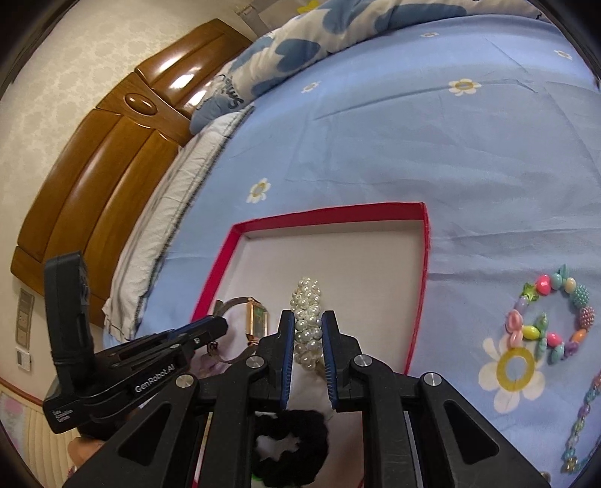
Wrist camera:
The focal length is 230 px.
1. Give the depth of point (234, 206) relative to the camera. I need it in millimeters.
341 mm
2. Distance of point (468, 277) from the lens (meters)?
0.118 m
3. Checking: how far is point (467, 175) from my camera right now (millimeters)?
143 mm
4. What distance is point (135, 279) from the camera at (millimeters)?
419 mm
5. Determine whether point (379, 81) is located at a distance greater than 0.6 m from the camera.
No
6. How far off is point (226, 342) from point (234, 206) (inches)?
8.3 in
